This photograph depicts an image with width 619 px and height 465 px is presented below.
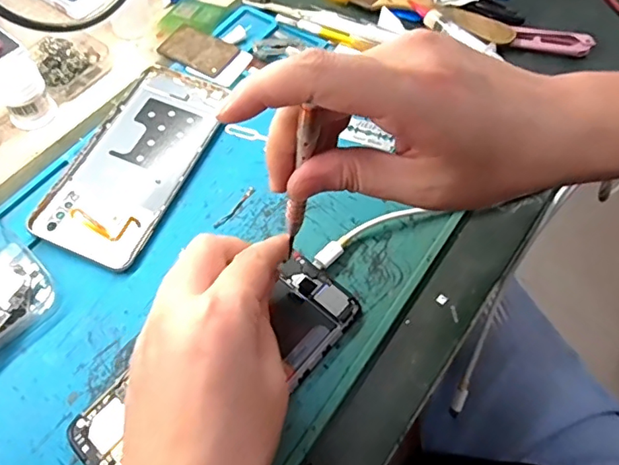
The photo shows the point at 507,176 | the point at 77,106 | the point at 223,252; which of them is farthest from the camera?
the point at 77,106

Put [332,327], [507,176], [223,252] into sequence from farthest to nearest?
[332,327]
[223,252]
[507,176]

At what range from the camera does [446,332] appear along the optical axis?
12.04 inches

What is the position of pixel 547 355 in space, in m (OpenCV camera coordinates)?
(0.242, 0.125, 0.576)

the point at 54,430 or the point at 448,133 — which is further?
the point at 54,430

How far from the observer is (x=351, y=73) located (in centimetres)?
19.0

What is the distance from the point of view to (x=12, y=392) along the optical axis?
0.908ft

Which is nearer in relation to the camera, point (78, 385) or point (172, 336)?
point (172, 336)

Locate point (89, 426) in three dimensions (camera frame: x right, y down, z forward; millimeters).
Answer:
(-112, 99, 264)

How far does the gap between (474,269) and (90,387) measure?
0.231 metres

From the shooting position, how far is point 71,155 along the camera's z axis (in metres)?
0.353

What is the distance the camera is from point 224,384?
0.679 feet

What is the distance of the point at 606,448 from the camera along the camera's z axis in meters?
0.514

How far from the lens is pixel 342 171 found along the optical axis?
22.9cm

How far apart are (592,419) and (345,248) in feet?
1.186

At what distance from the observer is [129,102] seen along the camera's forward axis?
1.229ft

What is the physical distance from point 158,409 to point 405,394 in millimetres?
135

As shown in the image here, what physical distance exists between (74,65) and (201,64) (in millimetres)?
104

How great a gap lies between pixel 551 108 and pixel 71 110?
332 millimetres

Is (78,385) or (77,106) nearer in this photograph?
(78,385)

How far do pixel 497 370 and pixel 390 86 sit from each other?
0.440 metres

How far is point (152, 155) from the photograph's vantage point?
14.08 inches

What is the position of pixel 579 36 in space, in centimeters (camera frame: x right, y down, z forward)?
(20.6, -15.1, 41.8)
